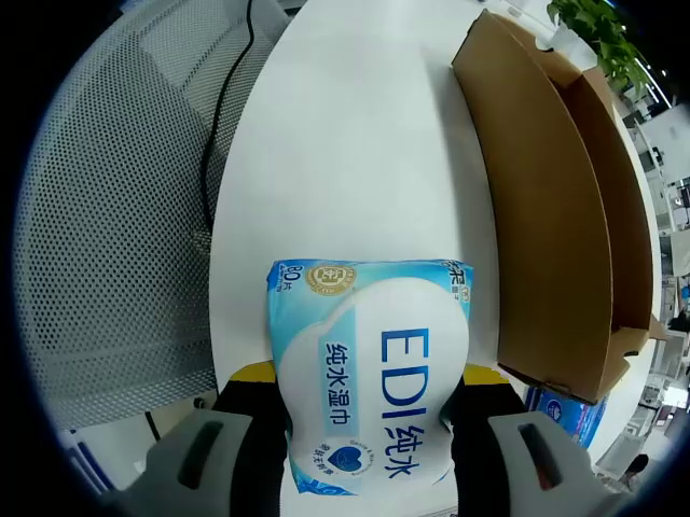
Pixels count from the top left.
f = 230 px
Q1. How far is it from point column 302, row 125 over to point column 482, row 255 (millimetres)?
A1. about 156 mm

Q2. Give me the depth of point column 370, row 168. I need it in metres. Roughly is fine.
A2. about 0.14 m

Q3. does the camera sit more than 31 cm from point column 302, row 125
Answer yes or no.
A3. no

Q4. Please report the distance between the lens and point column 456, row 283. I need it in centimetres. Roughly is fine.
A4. about 9 cm

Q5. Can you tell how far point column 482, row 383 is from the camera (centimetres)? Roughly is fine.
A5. about 7 cm

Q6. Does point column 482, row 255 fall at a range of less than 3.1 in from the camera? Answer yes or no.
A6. no

